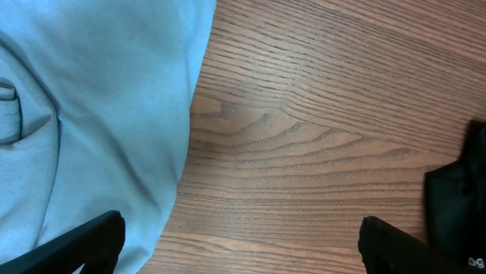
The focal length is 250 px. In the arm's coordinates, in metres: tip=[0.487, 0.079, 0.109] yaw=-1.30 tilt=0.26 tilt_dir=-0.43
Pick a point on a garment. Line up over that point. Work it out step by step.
Garment: pixel (103, 55)
Where the gripper would land: (219, 143)
Error right in the picture ≈ -0.076 m
Error up in the picture ≈ 0.067 m
Picture right, in the arm's axes = (cos(yaw), sin(yaw)) = (cos(-1.30), sin(-1.30)) = (0.267, -0.964)
Picture up, in the arm's axes = (-sin(yaw), cos(yaw)) = (0.964, 0.267)
Move = error right × picture right + error up × picture up = -0.076 × (0.267, -0.964) + 0.067 × (0.964, 0.267) = (0.044, 0.091) m
New position = tip + move = (0.487, 0.079) + (0.044, 0.091) = (0.531, 0.170) m
Distance to move = √(0.044² + 0.091²) = 0.101 m
Lined up already (within 0.02 m)? 0.101 ≥ 0.02, so no
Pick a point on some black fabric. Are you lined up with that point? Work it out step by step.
Black fabric: pixel (456, 182)
Where the gripper would land: (219, 143)
Error right in the picture ≈ 0.231 m
Error up in the picture ≈ -0.046 m
Picture right, in the arm's axes = (cos(yaw), sin(yaw)) = (cos(-1.30), sin(-1.30)) = (0.267, -0.964)
Picture up, in the arm's axes = (-sin(yaw), cos(yaw)) = (0.964, 0.267)
Move = error right × picture right + error up × picture up = 0.231 × (0.267, -0.964) + (-0.046) × (0.964, 0.267) = (0.017, -0.235) m
New position = tip + move = (0.487, 0.079) + (0.017, -0.235) = (0.504, -0.156) m
Distance to move = √(0.017² + (-0.235)²) = 0.236 m
Lined up (within 0.02 m)? 0.236 ≥ 0.02, so no
